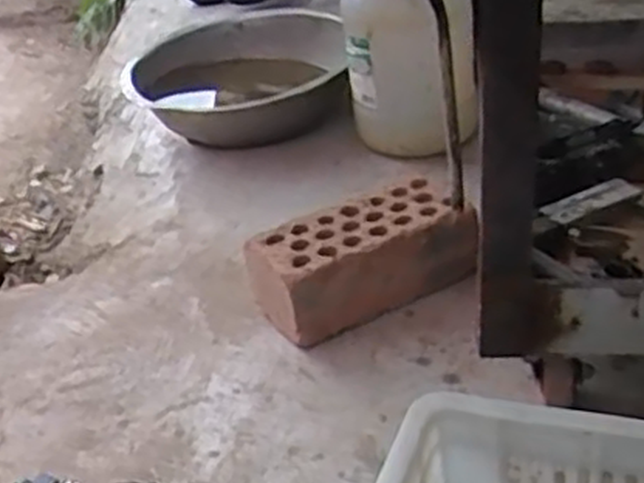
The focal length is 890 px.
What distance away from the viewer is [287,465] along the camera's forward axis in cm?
78.8

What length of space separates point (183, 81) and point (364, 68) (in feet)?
1.481

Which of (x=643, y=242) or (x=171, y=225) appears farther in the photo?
(x=171, y=225)

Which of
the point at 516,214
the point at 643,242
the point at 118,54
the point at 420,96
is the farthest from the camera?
the point at 118,54

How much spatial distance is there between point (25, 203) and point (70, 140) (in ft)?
1.022

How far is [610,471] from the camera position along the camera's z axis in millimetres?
462

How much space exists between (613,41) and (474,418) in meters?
0.915

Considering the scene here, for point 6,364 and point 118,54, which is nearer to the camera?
point 6,364

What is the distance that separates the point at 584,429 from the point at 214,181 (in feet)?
2.988

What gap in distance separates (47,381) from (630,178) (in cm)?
67.2

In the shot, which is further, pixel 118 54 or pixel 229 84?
pixel 118 54

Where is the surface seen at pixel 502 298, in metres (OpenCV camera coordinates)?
(0.142, 0.044, 0.690)

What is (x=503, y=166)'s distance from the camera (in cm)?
60.4

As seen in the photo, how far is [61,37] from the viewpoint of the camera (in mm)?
2597

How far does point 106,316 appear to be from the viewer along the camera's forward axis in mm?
1066

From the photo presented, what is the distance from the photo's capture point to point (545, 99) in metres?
1.086

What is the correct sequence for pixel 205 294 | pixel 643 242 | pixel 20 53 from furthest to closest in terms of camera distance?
pixel 20 53
pixel 205 294
pixel 643 242

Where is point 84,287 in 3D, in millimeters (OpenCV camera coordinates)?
(-302, 58, 1141)

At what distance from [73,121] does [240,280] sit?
1228mm

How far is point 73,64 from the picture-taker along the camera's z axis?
7.940ft

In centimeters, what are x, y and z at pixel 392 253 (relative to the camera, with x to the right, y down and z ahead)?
(7.3, 1.2, 92.0)

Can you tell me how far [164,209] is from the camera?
4.146ft

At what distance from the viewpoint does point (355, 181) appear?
48.71 inches
